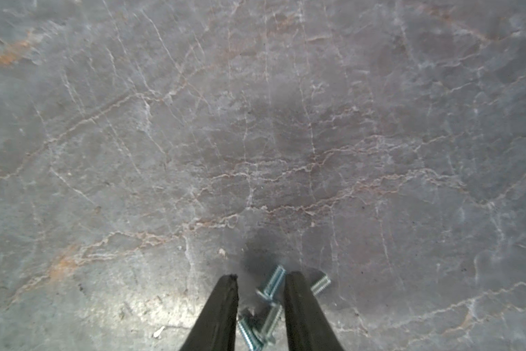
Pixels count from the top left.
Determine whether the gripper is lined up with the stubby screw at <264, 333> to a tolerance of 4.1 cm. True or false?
true
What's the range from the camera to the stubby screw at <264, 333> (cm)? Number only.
11.0
